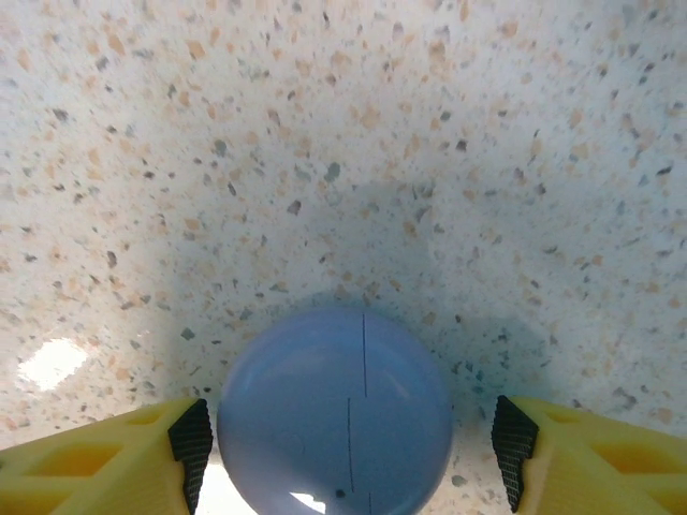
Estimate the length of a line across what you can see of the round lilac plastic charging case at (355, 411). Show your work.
Physical span ≈ 4.5 cm
Endpoints: (219, 411), (450, 411)
Span in pixels = 450 - 219 = 231 px
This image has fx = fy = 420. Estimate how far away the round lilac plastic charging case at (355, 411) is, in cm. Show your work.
Distance = focal length · physical span / span in pixels = 420 · 4.5 / 231 = 8.2 cm
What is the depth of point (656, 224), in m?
0.094
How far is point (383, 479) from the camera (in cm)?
7.6
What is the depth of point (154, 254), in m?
0.100
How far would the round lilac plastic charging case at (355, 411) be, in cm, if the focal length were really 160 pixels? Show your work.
Distance = focal length · physical span / span in pixels = 160 · 4.5 / 231 = 3.1 cm
